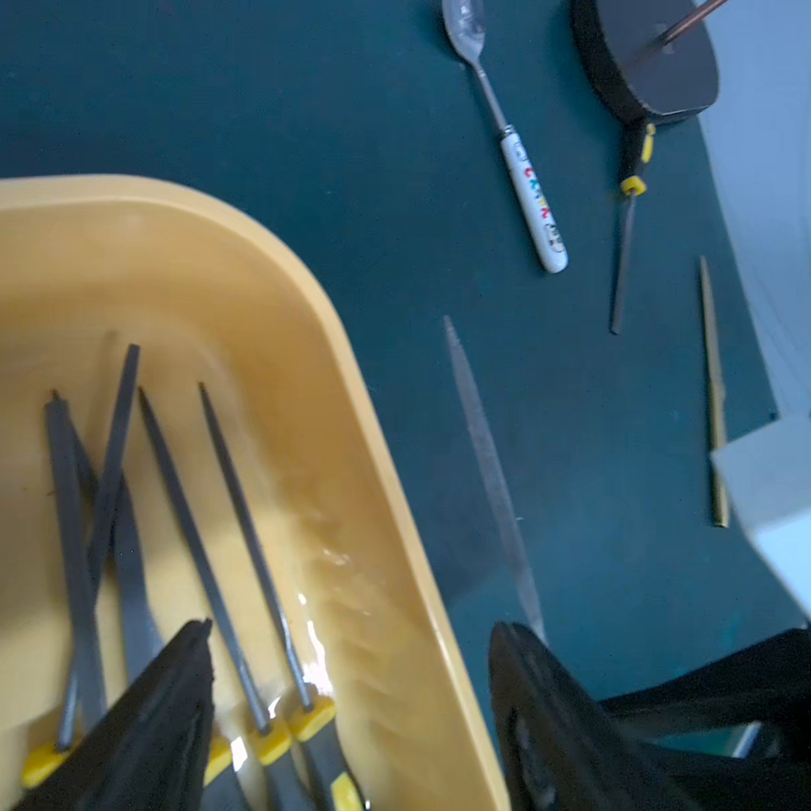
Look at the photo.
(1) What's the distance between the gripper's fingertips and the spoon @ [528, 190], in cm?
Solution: 26.2 centimetres.
